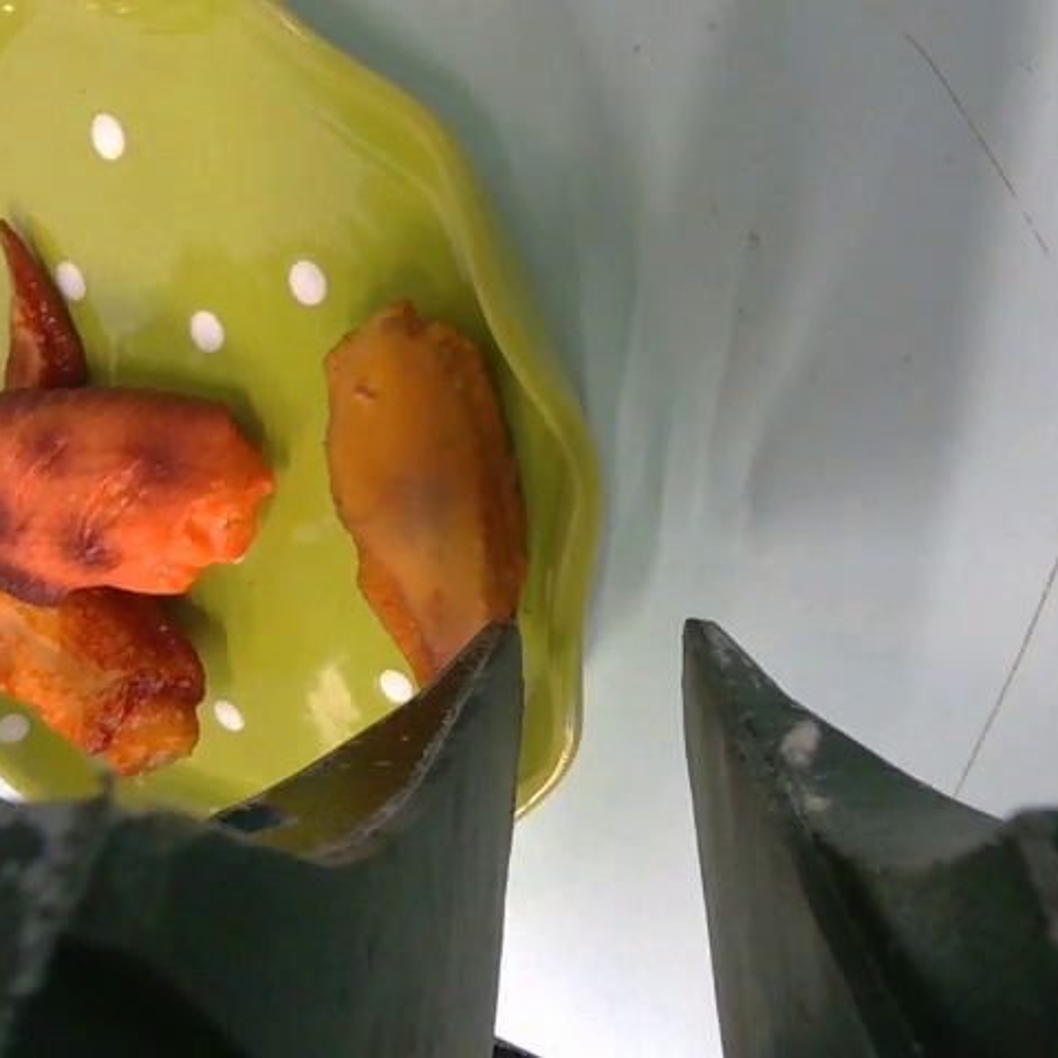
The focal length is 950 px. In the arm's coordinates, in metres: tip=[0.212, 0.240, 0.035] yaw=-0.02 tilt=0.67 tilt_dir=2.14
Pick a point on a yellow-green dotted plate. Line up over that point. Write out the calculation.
Yellow-green dotted plate: at (236, 192)
Spot straight below the gripper: (648, 595)
Error right in the picture ≈ -0.072 m
Error up in the picture ≈ 0.067 m
Picture right, in the arm's axes = (cos(yaw), sin(yaw)) = (cos(-0.02), sin(-0.02)) = (1.000, -0.020)
Picture up, in the arm's axes = (-sin(yaw), cos(yaw)) = (0.020, 1.000)
Move = error right * picture right + error up * picture up = -0.072 * (1.000, -0.020) + 0.067 * (0.020, 1.000) = (-0.071, 0.068) m
Target = tip + move = (0.212, 0.240) + (-0.071, 0.068) = (0.141, 0.308) m
Distance to move = sqrt((-0.071)^2 + 0.068^2) = 0.098 m
Lined up to begin with (within 0.02 m)? 0.098 >= 0.02, so no
